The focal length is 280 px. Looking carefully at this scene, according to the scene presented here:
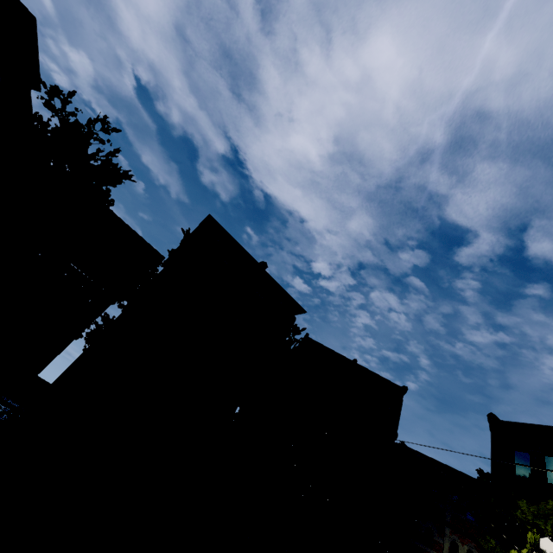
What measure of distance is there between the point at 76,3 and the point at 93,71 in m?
14.6

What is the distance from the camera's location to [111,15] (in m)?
75.2

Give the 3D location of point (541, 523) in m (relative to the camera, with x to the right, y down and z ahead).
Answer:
(15.25, 14.21, 15.92)

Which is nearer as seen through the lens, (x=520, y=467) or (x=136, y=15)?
(x=520, y=467)

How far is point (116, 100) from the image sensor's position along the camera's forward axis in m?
79.9

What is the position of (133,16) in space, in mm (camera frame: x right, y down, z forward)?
(-40017, -72660, 77375)

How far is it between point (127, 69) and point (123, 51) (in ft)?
14.4

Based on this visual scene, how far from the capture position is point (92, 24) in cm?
7394

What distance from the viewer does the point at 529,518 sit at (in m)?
16.1

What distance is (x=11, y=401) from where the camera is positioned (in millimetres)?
10352

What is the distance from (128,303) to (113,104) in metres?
92.4

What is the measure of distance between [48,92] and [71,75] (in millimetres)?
90991

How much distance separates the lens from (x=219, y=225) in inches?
854

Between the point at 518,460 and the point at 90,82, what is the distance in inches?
4411

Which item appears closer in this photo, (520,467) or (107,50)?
(520,467)

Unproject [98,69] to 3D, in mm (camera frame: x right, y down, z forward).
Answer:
(-49447, -57349, 76625)

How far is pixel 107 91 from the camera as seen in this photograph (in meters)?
78.6

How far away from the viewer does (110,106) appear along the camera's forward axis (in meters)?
79.5

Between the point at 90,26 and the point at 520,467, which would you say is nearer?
the point at 520,467

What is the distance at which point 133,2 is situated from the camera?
251 ft

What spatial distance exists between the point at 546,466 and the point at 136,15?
120 m
